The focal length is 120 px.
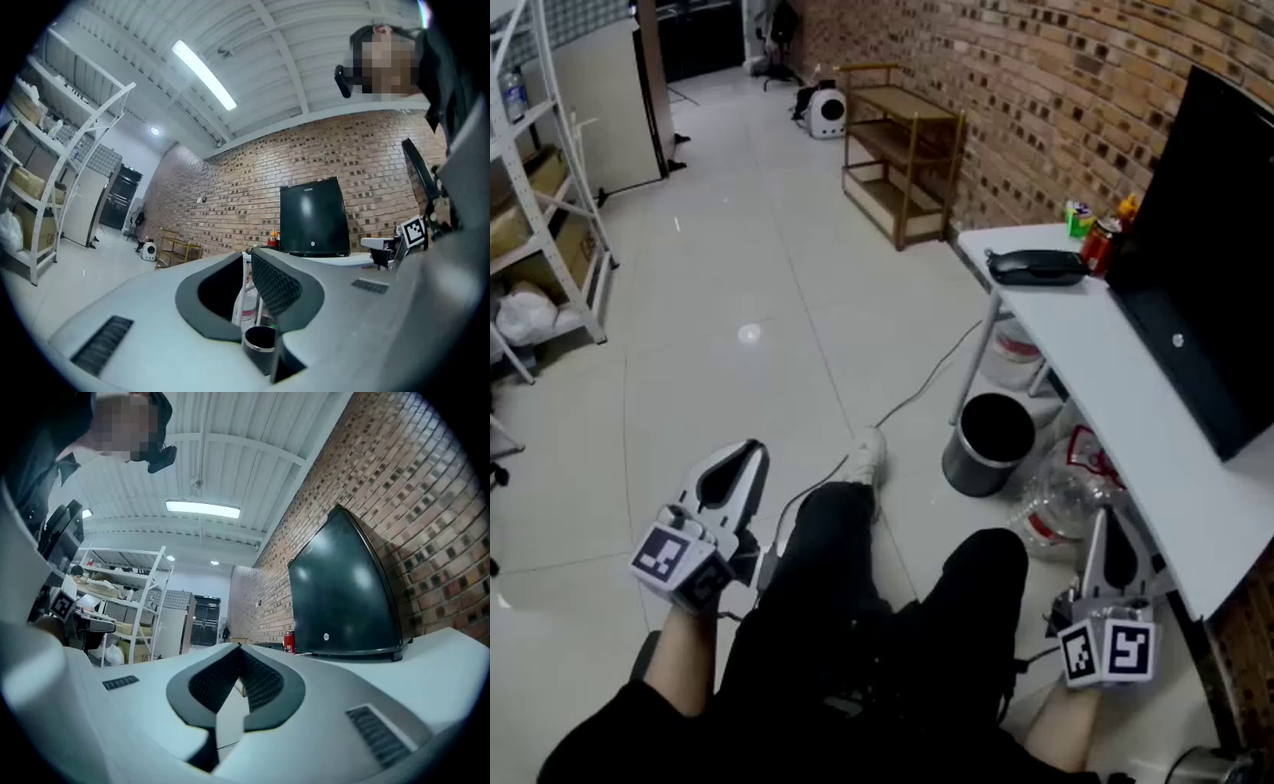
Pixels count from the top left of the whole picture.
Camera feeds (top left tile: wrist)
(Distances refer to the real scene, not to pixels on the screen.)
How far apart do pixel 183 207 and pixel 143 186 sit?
419.8 centimetres

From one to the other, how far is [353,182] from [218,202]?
170.5 centimetres

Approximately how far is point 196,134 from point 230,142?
2.276ft

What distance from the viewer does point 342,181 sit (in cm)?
95.0

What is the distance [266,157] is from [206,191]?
1.162 meters

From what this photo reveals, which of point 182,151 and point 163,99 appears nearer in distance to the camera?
point 163,99

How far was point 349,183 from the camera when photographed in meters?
0.902

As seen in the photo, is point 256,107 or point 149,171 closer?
point 256,107

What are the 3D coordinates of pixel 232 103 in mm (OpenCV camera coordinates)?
(-198, -1277, 1386)

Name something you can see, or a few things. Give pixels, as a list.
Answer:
- black bin (260, 336)

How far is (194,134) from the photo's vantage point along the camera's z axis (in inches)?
80.33

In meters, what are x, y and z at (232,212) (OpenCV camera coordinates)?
(-0.172, 0.242, 1.485)

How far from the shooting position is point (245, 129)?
7.266 feet

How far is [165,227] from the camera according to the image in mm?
2287

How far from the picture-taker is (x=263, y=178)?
4.799ft

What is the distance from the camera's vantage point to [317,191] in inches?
26.73

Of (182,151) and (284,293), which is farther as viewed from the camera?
(182,151)

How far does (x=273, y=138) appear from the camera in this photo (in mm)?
1678
